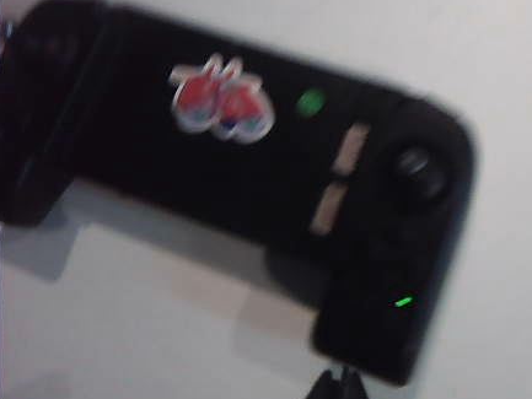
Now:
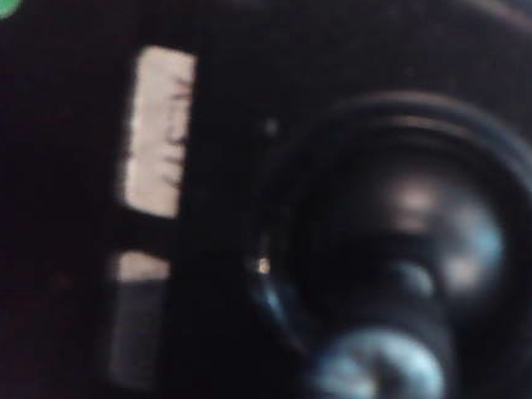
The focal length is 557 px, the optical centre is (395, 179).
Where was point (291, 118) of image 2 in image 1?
[394, 140]
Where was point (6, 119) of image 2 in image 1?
[308, 134]
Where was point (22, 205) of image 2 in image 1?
[303, 161]
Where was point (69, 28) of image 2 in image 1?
[334, 111]
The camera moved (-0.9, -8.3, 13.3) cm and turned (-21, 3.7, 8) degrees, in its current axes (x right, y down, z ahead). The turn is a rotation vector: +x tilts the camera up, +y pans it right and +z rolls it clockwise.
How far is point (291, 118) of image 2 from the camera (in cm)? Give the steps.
Match in image 1: (394, 140)
Lens distortion: small
Corrected for the turn = (394, 140) rotated by (21, -3.7, -8) degrees = (334, -77)
Parallax in y = -77 - 118 = -195 px
Pixels from centre = -77 - 179 = -256 px
Depth = (focal length · move down - pixels from centre · move ahead) / parallax = (557 · (-8.3) - (-256) · 13.3) / (-195) = (-4623.1 - (-3404.8)) / (-195) = -1218.3 / (-195) = 6.2 cm
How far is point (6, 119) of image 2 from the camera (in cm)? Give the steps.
Match in image 1: (308, 134)
Lens distortion: small
Corrected for the turn = (308, 134) rotated by (21, -3.7, -8) degrees = (238, -72)
Parallax in x = 238 - 6 = 232 px
Pixels from centre = 238 - 395 = -157 px
Depth = (focal length · move right - pixels from centre · move ahead) / parallax = (557 · (-0.9) - (-157) · 13.3) / 232 = (-501.3 - (-2088.1)) / 232 = 1586.8 / 232 = 6.8 cm
